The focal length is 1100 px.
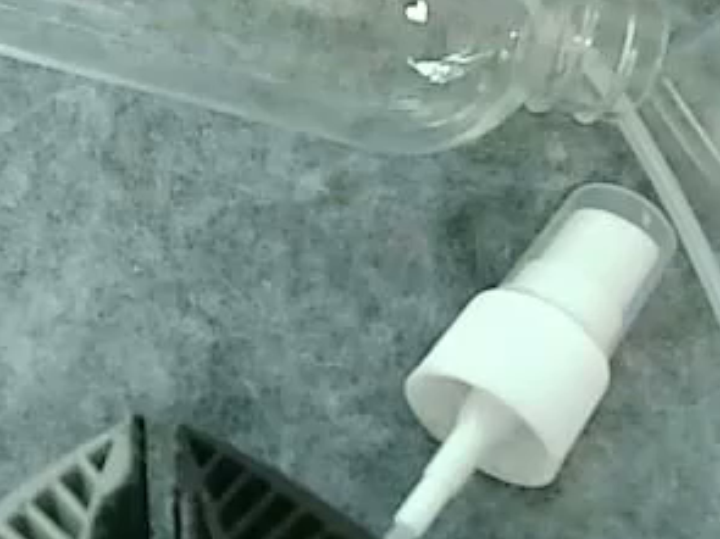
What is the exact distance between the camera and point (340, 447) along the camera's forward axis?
0.525 feet

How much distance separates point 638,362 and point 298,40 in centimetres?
7.5

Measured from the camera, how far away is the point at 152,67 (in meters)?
0.17

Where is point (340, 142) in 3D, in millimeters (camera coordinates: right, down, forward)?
(-3, -20, 177)

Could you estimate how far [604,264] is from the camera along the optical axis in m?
0.17

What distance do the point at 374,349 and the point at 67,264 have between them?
0.157 ft

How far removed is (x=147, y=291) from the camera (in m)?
0.16

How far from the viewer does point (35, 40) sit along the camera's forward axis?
0.17 m

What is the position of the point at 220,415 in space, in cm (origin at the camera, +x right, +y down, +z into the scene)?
(-2.0, 2.1, 15.7)

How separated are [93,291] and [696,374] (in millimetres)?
95

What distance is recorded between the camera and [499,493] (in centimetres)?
16.4

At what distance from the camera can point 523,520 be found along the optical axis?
0.16m

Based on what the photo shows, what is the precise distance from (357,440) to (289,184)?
4.1 cm

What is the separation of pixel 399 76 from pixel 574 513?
0.07 m

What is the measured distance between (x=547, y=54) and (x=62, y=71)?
0.261 ft

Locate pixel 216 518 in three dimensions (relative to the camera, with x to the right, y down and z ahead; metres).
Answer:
(-0.015, 0.027, 0.116)

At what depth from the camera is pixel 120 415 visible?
15.4 centimetres

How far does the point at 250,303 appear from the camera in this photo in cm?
16.4
